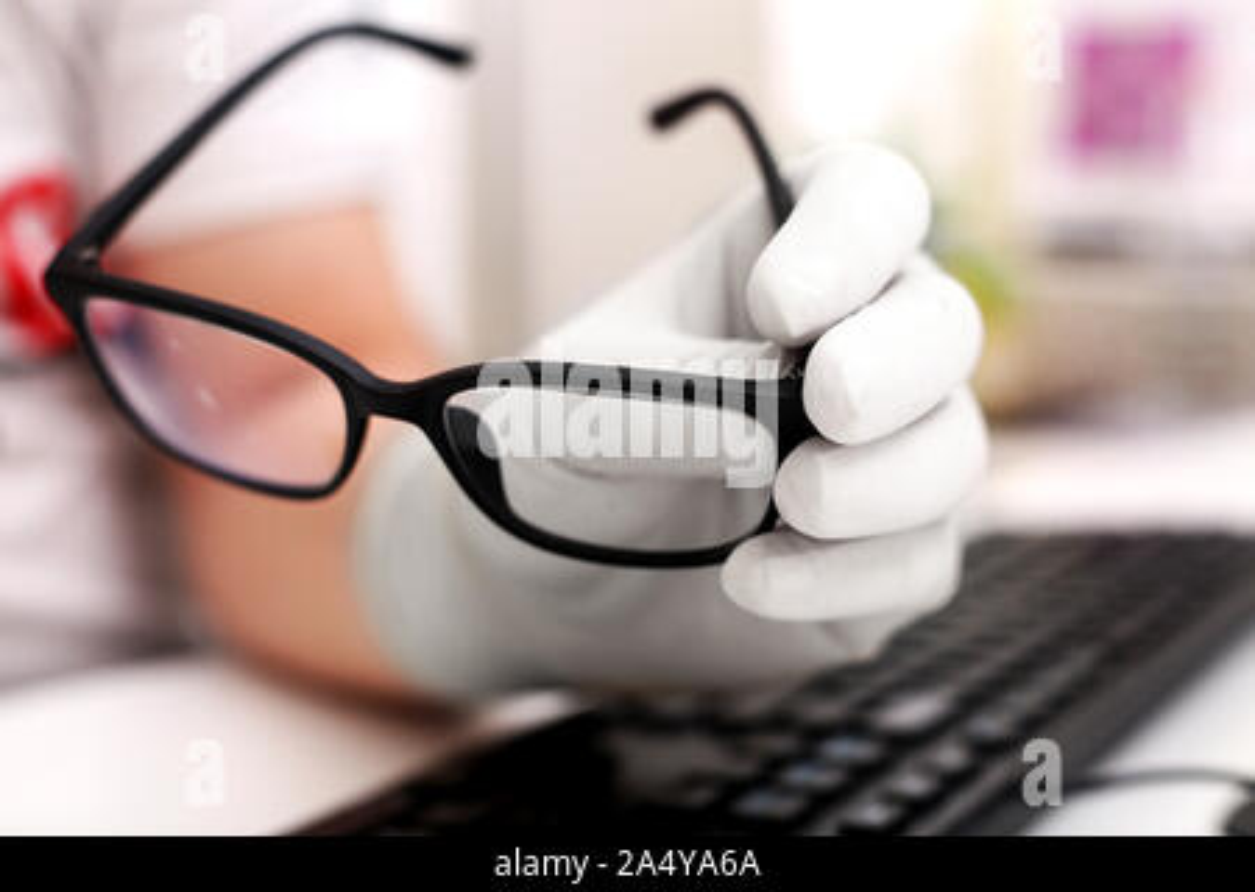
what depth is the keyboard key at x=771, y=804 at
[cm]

37.6 centimeters or so.

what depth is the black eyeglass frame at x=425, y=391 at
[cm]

34.6 centimeters or so.

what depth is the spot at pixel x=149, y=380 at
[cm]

41.9 centimeters or so.

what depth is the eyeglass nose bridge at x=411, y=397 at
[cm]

34.8 centimeters or so.

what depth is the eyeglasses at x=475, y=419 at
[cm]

35.2 centimeters or so.

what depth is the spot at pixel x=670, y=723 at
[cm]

43.0 centimeters or so.

